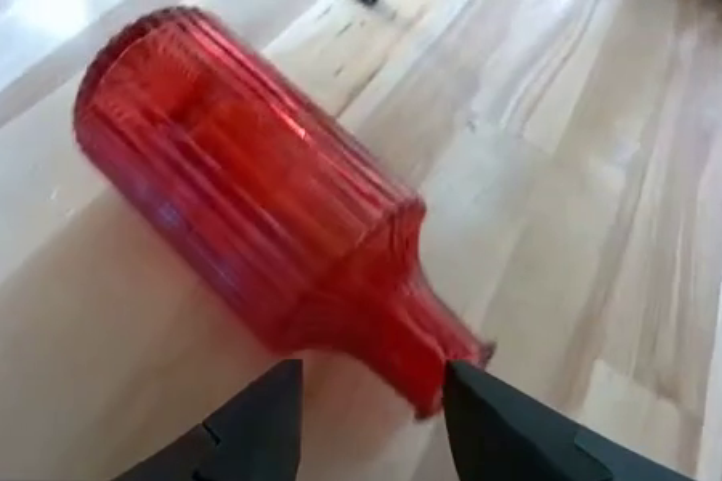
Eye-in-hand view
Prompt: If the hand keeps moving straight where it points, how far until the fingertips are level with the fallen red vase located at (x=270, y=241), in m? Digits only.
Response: 0.024

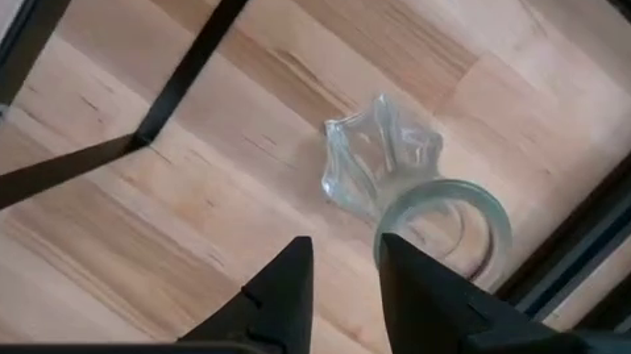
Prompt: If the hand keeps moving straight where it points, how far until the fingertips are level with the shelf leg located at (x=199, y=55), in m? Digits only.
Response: 0.137

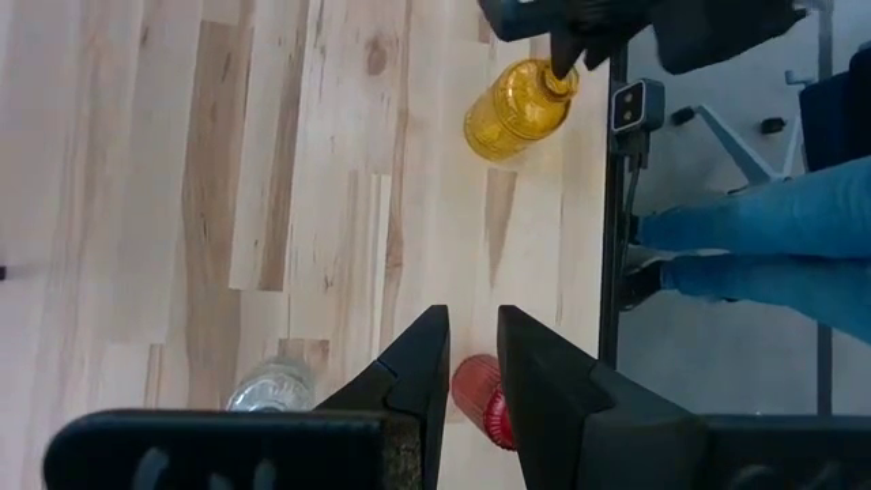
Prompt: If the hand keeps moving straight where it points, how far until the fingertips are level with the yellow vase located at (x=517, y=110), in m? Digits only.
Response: 0.264

